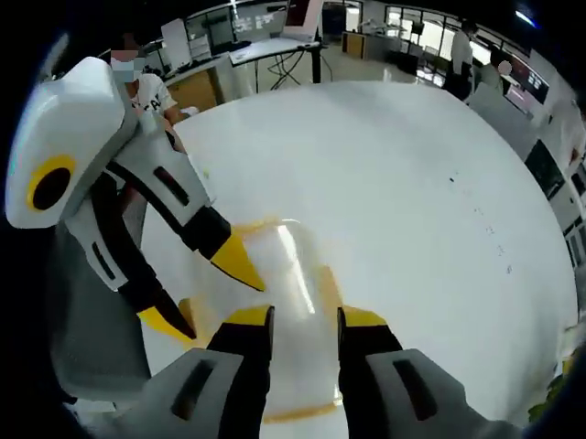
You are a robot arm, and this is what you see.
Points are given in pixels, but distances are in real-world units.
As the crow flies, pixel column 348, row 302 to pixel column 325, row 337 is 4.8 cm.
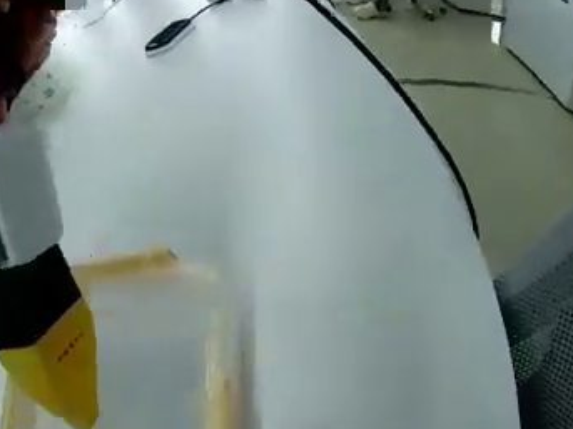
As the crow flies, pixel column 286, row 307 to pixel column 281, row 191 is 9.7 cm.
